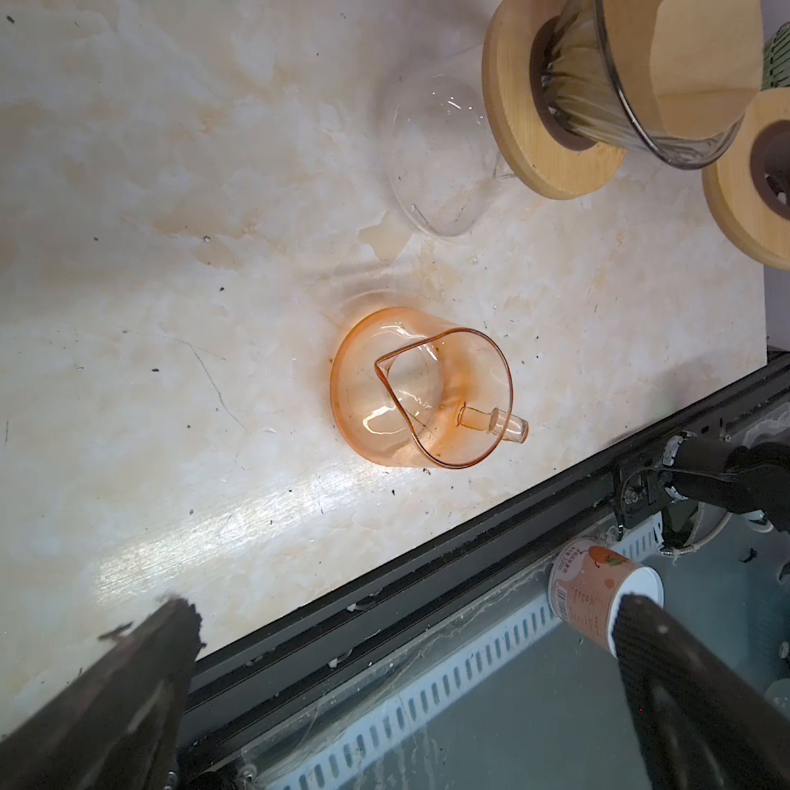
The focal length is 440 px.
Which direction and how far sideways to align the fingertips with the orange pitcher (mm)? Right 16 millimeters.
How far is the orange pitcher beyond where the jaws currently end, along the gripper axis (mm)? About 238 millimeters.
